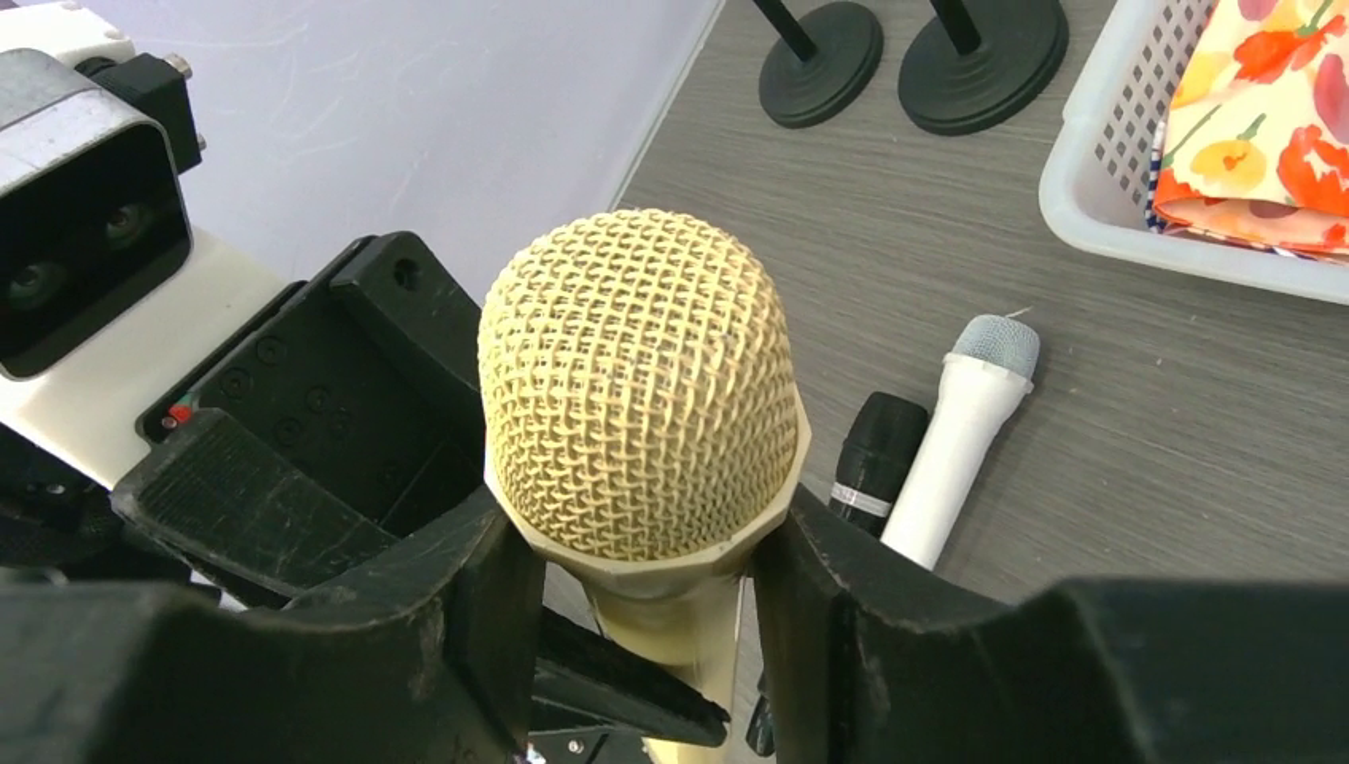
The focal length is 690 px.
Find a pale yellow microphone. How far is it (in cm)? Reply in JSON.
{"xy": [648, 430], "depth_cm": 8.2}
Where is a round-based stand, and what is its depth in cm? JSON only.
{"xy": [963, 91], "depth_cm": 46.9}
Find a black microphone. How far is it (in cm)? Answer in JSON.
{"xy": [883, 441], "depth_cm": 41.0}
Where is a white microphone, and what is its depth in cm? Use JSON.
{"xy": [995, 354], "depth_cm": 37.4}
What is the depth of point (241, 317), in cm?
15.2
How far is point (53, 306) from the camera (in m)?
0.12
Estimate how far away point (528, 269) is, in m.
0.09
